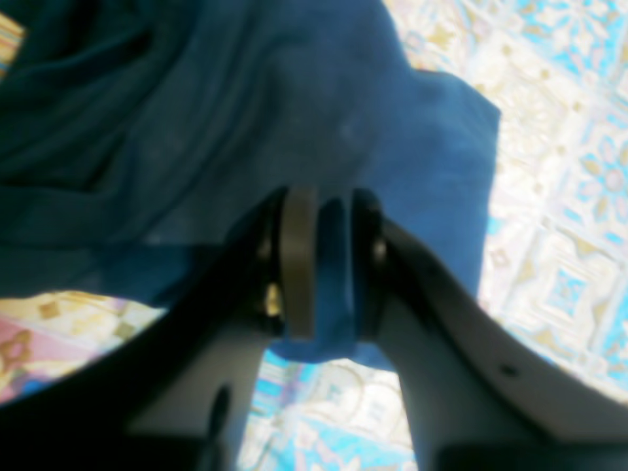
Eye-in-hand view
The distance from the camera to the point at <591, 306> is 9.6 inches.
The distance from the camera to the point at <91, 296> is 6.6 inches.
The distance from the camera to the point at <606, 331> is 9.7 inches.
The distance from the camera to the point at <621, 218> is 9.8 inches.
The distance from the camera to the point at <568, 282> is 9.4 inches.
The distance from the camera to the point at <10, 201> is 5.7 inches.
